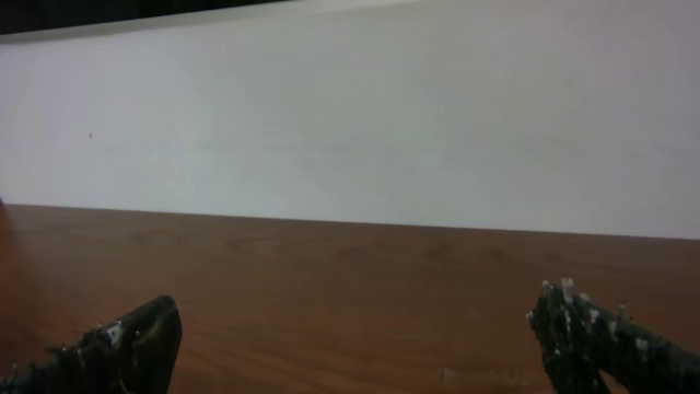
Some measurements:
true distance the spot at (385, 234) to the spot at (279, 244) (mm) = 179
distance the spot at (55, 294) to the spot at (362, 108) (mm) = 524
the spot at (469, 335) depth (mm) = 381
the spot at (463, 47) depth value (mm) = 510
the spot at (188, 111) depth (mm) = 655
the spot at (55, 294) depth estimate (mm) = 493
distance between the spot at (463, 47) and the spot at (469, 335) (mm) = 388
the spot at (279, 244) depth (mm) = 591
